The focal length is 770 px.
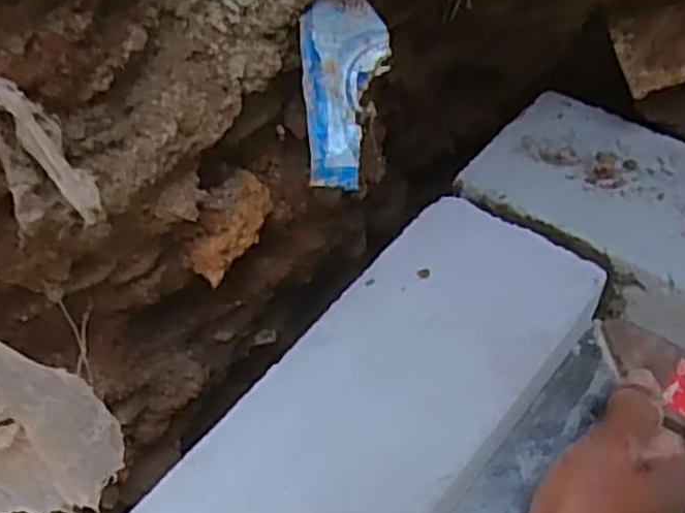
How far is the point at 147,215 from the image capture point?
296mm

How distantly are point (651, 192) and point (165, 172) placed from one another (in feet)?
0.846

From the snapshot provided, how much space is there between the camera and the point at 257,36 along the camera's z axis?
0.299 m

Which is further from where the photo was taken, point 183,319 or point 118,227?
point 183,319

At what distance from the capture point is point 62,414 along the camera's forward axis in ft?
0.810

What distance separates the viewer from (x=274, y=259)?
395mm

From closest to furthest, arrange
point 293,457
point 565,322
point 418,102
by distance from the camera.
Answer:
point 293,457, point 565,322, point 418,102

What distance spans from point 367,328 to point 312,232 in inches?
2.33

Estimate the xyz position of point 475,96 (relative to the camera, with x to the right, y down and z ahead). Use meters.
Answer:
(0.077, -0.093, 0.449)

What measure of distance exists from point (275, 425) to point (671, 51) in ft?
0.898

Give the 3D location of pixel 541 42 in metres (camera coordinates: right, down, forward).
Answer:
(0.103, -0.111, 0.402)

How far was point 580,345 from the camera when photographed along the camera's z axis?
0.405 m

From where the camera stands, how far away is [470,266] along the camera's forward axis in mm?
383

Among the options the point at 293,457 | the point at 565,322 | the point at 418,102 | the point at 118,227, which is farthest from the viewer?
the point at 418,102

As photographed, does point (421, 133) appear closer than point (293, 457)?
No

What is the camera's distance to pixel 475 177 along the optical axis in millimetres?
420

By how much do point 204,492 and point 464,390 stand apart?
120 mm

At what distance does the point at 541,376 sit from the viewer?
393 millimetres

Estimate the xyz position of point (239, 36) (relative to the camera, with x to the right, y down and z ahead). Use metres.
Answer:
(-0.040, -0.084, 0.298)

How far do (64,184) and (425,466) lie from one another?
0.614 ft

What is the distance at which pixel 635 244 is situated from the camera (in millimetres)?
386

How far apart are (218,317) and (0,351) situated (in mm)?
185

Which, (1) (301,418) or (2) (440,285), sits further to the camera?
(2) (440,285)
